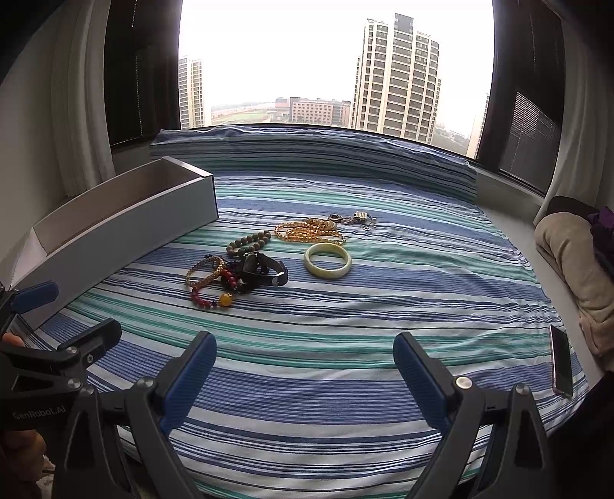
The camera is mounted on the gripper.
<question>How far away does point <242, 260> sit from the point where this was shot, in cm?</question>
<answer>31.7 cm</answer>
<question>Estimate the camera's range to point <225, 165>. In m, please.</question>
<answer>0.682 m</answer>
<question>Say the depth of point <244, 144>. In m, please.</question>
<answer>0.651 m</answer>
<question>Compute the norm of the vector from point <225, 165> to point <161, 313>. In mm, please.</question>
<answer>564 mm</answer>
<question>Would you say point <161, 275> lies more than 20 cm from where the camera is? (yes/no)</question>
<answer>yes</answer>
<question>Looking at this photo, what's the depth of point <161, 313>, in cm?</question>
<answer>27.4 cm</answer>
